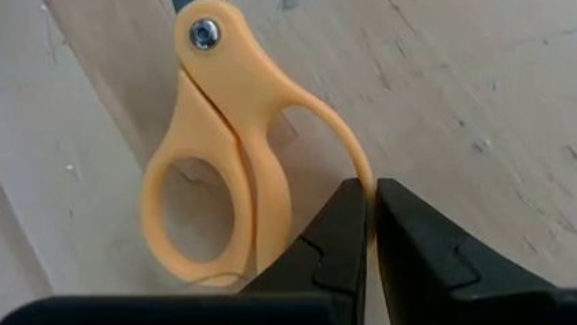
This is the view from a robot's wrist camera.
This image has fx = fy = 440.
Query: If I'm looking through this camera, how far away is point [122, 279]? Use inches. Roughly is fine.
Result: 5 in
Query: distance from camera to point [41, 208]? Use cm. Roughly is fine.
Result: 15 cm
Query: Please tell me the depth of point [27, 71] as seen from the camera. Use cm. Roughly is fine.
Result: 15 cm
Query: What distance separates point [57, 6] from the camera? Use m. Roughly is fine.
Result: 0.15 m
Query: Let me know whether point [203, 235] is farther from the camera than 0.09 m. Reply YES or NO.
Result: YES
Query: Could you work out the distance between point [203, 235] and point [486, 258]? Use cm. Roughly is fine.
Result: 8 cm
